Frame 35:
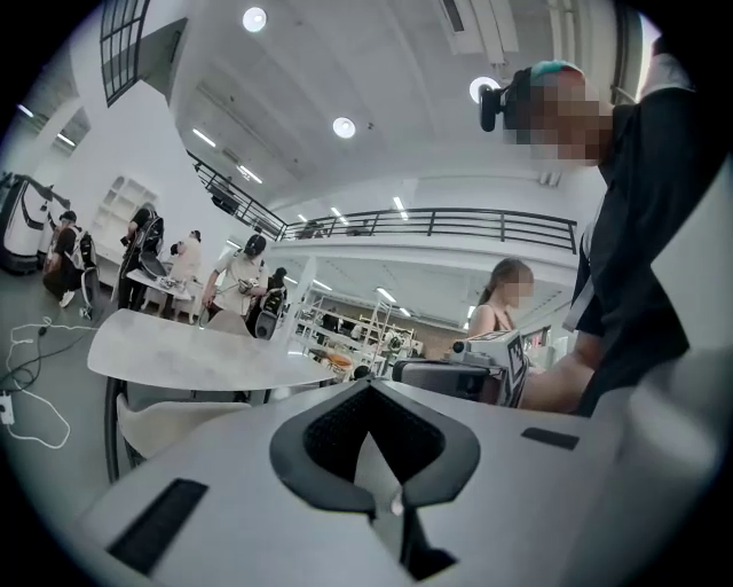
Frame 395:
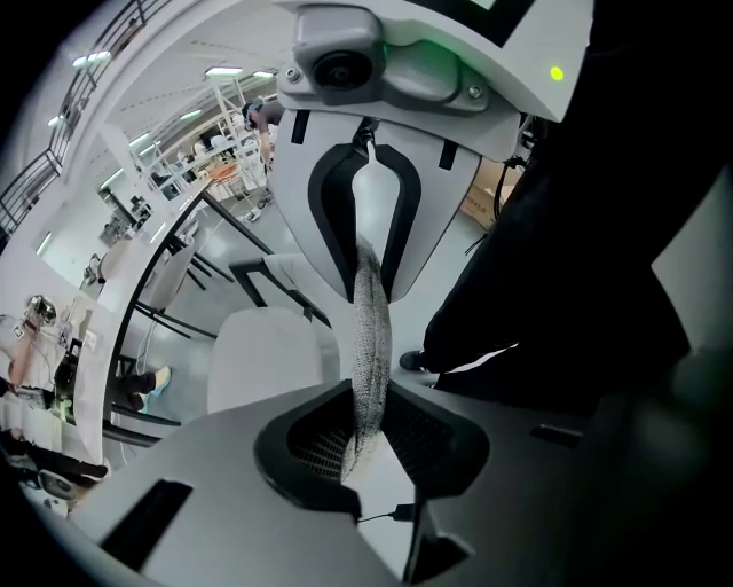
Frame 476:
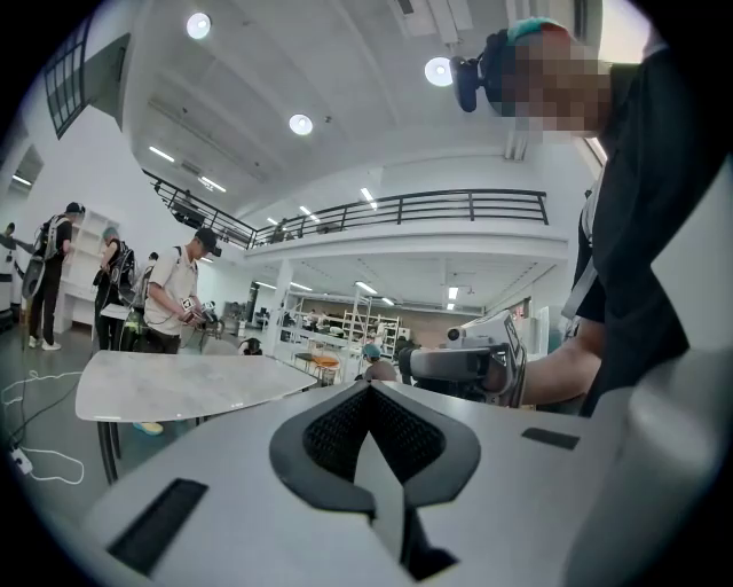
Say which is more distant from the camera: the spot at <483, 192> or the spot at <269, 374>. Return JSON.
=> {"estimate": "spot at <483, 192>"}
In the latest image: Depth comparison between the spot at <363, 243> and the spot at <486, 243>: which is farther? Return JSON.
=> {"estimate": "spot at <363, 243>"}
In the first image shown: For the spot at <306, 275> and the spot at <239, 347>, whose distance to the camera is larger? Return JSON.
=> {"estimate": "spot at <306, 275>"}
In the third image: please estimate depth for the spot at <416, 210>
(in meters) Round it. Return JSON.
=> {"estimate_m": 2.9}
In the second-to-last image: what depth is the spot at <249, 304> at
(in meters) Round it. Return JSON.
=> {"estimate_m": 1.2}
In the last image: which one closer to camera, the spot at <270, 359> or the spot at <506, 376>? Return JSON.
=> {"estimate": "spot at <506, 376>"}
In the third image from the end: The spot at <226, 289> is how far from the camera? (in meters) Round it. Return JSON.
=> {"estimate_m": 1.3}
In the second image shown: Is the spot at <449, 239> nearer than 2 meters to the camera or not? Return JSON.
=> {"estimate": true}
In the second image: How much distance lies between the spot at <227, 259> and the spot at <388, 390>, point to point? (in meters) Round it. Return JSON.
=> {"estimate_m": 1.9}
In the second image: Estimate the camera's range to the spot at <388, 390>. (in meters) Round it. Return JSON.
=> {"estimate_m": 0.1}
